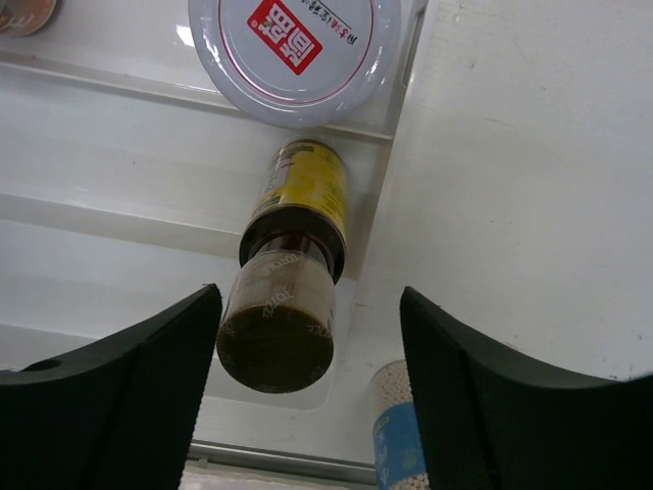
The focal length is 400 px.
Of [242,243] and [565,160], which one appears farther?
[565,160]

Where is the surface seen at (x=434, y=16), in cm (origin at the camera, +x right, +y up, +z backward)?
(5.4, 11.8, -19.9)

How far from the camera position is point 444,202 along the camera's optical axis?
0.240m

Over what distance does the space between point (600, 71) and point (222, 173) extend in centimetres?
21.1

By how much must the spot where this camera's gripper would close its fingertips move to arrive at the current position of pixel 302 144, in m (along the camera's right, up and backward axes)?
(-0.006, 0.071, -0.056)

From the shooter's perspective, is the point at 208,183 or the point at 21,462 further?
the point at 208,183

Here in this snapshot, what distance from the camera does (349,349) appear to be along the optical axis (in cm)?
28.9

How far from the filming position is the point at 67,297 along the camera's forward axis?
0.883 ft

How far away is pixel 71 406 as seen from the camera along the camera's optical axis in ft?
0.208

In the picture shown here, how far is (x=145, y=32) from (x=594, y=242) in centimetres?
28.4

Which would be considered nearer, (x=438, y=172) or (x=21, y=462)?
(x=21, y=462)

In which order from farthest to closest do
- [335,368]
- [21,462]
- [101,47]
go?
[335,368]
[101,47]
[21,462]

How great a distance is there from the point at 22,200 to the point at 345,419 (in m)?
0.271

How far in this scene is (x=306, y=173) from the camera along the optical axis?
16.3cm

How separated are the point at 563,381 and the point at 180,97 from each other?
0.692 ft

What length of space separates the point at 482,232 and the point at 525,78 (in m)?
0.089

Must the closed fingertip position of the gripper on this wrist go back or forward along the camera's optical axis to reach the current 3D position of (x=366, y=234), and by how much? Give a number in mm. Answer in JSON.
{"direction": "forward", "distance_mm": 98}

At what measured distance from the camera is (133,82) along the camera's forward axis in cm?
20.8

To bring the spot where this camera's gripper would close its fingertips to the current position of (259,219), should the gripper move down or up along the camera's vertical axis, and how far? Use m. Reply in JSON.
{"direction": "up", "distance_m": 0.027}

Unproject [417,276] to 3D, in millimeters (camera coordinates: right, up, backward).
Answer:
(60, -16, -262)

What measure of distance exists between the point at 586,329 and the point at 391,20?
26.0 centimetres

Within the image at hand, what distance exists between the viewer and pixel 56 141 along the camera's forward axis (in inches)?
8.78

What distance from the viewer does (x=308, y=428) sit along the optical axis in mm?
326

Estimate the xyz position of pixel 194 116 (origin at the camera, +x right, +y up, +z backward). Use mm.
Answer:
(-72, 73, -217)

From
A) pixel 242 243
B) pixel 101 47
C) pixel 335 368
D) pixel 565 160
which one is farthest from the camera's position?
pixel 335 368

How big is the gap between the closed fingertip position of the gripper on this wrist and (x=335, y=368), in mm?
164

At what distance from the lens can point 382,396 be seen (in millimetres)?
277
